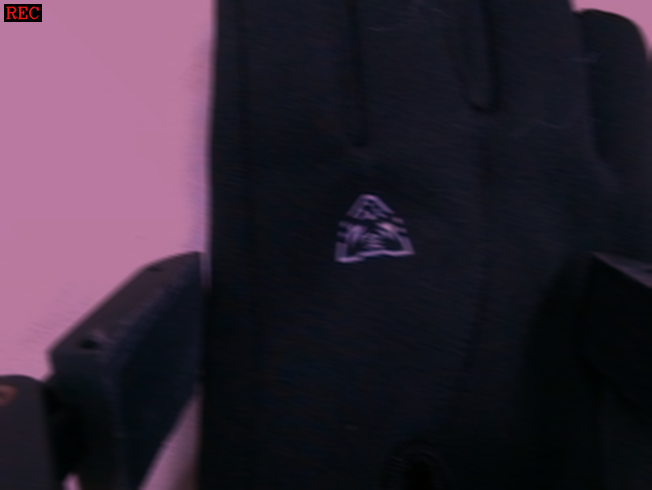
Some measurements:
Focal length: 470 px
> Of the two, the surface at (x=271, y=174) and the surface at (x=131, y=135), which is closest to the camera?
surface at (x=271, y=174)
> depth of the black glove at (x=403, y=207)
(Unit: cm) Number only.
9.6
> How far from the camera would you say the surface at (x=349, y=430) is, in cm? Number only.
8.6
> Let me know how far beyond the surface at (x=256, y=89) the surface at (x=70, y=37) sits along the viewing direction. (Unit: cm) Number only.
3.3
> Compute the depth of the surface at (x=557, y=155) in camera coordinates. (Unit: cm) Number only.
10.1
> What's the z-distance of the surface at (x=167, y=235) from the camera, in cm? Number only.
11.5
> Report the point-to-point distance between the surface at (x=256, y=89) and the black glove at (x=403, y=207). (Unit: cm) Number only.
4.0
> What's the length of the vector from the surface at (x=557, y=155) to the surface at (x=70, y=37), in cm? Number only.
13.1
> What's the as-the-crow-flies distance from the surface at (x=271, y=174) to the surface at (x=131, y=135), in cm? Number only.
4.9
